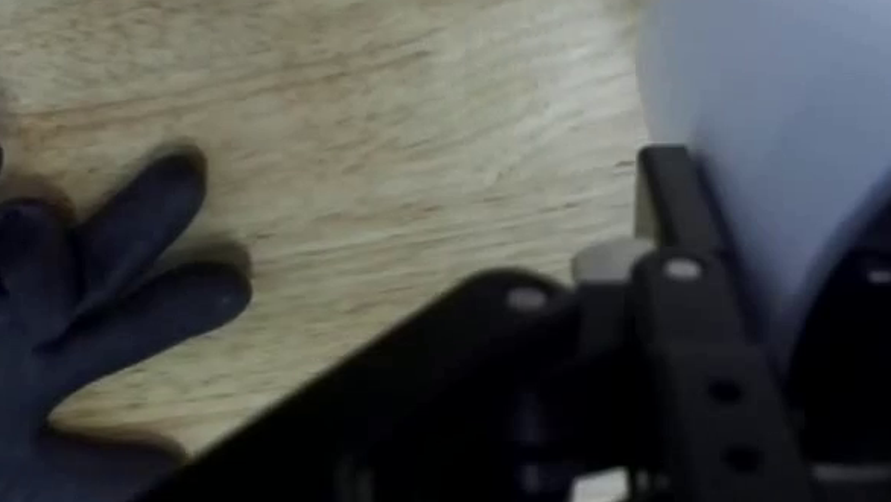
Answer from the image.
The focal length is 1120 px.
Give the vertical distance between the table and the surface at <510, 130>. 0.0cm
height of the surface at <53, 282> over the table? 2.1cm
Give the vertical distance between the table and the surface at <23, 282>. 2.0cm
